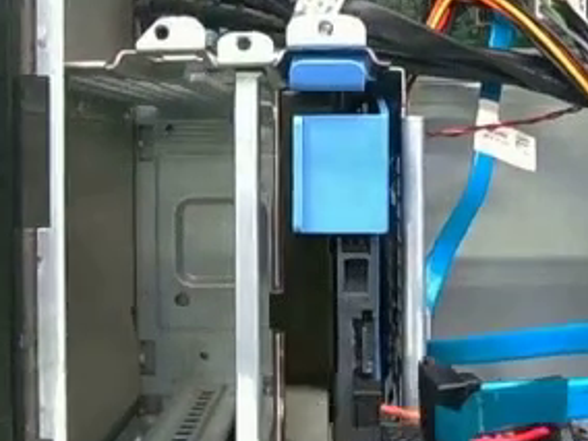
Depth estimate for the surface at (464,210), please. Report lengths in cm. 26.7 cm.
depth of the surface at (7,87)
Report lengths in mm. 166 mm.
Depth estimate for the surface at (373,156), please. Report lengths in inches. 7.1 in.
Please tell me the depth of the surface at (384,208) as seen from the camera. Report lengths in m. 0.180 m.
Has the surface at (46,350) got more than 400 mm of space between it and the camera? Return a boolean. False
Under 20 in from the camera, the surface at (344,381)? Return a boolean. True
